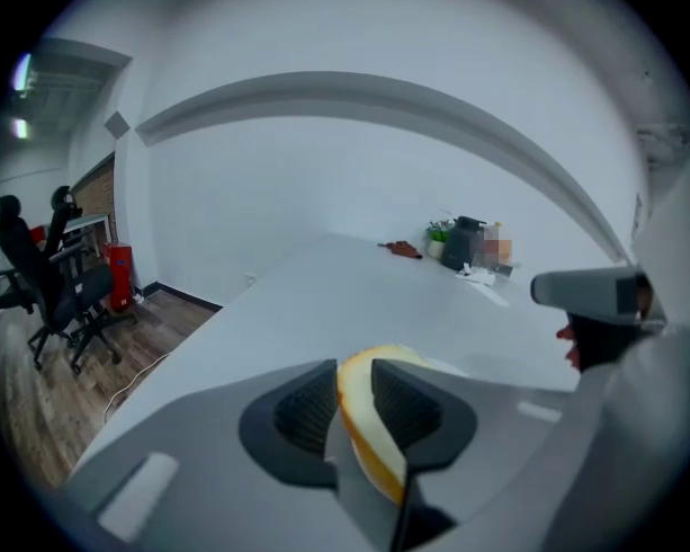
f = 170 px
* **range delta pixel x=342, y=174 minus pixel x=490, y=332 (millimetres):** 467
* **spatial distance pixel x=334, y=434 to pixel x=490, y=332 (millimetres):** 314
* **pixel x=320, y=297 to pixel x=287, y=311 dist (millimetres):** 62
* **more remote of pixel x=225, y=238 and pixel x=287, y=311:** pixel x=225, y=238
* **pixel x=334, y=174 depth estimate (millimetres):** 721
* **camera range gap pixel x=320, y=297 over pixel x=334, y=434 (millimetres):** 161
